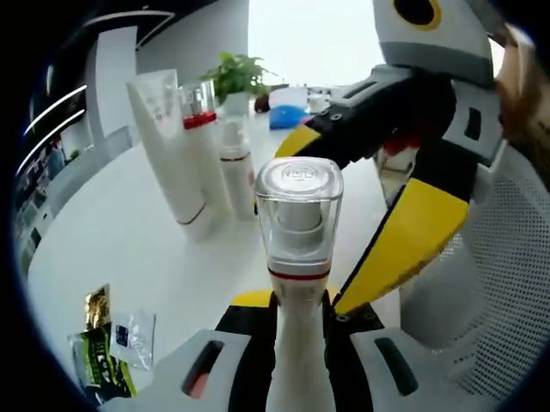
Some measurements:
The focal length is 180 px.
**Question:** Determine the distance from the potted plant at <236, 73> to the red-collared bottle at <199, 129>. Use cm.
**Answer:** 78.5 centimetres.

**Question:** What does the smaller white bottle at <235, 167> measure across in cm?
**Answer:** 3.2 centimetres.

**Question:** Which is the closer of the two, the tall white tube at <168, 146> or the potted plant at <236, 73>?
**Answer:** The tall white tube.

**Question:** camera to the smaller white bottle at <235, 167> distance pls
Use cm.
**Answer:** 16.8 centimetres.

**Question:** Give me the depth of the red-collared bottle at <199, 129>. Use cm.
**Answer:** 15.0 centimetres.

